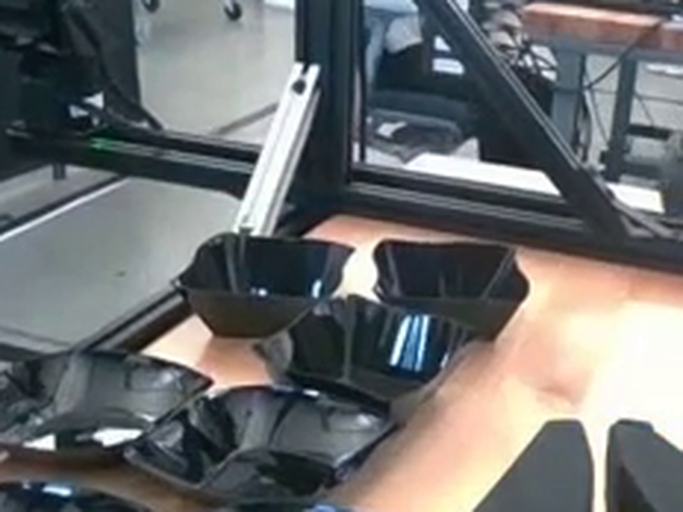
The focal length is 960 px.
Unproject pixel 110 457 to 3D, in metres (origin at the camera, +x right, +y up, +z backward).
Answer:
(-0.087, -0.078, -0.387)

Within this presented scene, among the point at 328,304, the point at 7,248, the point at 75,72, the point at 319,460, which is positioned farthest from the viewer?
the point at 7,248

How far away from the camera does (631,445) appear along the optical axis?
0.095 metres

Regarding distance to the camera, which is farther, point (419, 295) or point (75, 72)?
point (75, 72)

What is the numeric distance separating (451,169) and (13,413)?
435mm

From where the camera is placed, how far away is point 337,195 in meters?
0.705

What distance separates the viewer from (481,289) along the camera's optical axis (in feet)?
1.797

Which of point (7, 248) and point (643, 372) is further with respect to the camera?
point (7, 248)

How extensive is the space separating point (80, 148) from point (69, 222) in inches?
86.85

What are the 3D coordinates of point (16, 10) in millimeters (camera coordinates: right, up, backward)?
(-219, 168, -726)

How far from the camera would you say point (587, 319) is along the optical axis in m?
0.570

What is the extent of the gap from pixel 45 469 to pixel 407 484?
14.4 cm

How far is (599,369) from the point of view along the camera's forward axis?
0.514m

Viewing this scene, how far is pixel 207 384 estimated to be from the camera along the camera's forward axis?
0.415 metres

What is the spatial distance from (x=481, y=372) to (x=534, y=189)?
0.237m

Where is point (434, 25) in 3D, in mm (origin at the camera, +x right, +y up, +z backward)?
(64, 153, -659)

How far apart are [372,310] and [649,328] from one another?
18.3cm

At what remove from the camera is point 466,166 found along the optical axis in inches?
29.79

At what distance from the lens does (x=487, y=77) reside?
25.46 inches

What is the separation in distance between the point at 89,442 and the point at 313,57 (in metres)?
0.368

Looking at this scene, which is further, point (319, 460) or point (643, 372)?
point (643, 372)

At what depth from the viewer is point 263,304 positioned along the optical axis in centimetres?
49.8

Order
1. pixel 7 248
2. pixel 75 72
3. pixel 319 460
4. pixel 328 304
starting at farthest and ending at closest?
pixel 7 248 → pixel 75 72 → pixel 328 304 → pixel 319 460
